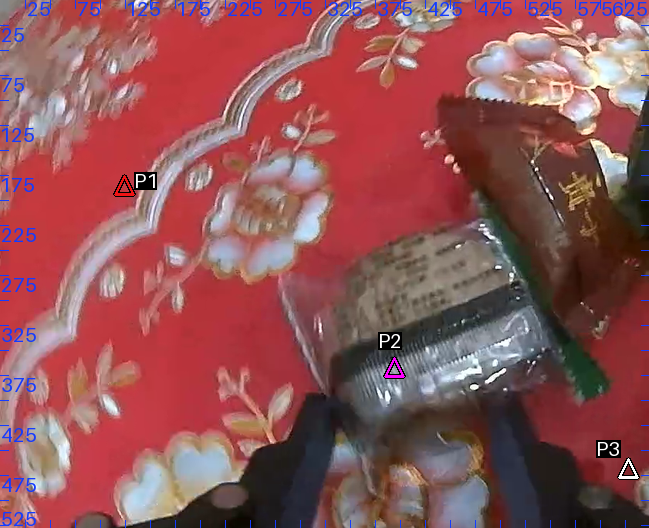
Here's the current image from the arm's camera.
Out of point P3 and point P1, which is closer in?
point P3

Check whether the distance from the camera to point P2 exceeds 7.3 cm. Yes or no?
Yes

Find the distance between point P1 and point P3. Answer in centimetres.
20.2

